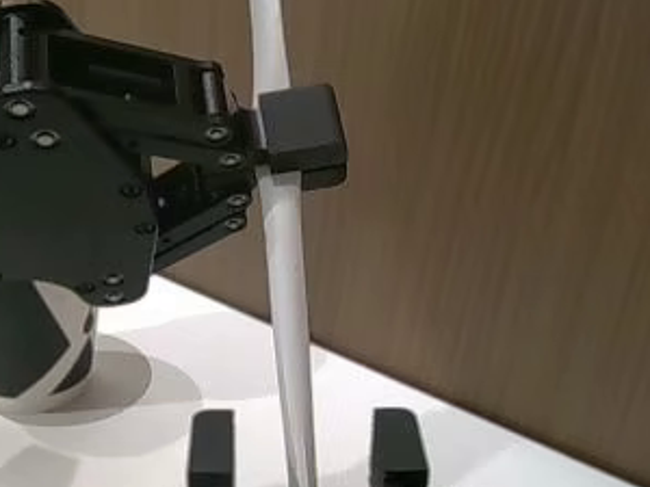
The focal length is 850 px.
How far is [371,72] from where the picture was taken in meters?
0.448

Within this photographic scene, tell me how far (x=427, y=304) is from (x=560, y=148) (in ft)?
0.361

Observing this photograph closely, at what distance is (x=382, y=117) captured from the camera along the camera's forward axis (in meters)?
0.451

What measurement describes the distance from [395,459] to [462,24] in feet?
0.956

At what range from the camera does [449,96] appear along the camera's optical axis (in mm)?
429

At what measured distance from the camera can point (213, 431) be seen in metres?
0.170

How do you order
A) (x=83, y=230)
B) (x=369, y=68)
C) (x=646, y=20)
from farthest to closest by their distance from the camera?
(x=369, y=68) → (x=646, y=20) → (x=83, y=230)

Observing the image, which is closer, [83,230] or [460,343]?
[83,230]

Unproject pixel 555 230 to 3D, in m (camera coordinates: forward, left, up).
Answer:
(0.416, -0.108, 0.005)

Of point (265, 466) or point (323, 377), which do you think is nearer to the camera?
point (265, 466)

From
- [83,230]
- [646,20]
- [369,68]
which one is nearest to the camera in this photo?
[83,230]

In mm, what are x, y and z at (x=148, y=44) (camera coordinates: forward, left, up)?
(526, 108, 121)

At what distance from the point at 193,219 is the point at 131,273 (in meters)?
0.024

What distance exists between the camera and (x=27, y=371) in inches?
16.28

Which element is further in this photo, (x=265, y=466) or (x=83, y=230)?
(x=265, y=466)

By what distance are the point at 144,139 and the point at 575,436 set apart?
321 millimetres

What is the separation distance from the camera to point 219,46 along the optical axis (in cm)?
49.6

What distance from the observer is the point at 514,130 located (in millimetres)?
415

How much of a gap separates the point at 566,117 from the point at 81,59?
267mm

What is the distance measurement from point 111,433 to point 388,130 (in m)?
0.212

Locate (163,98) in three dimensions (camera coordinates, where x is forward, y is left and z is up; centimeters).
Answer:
(19.3, 3.6, 3.2)

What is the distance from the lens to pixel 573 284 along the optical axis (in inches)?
16.46

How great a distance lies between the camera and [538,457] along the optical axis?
17.41 inches
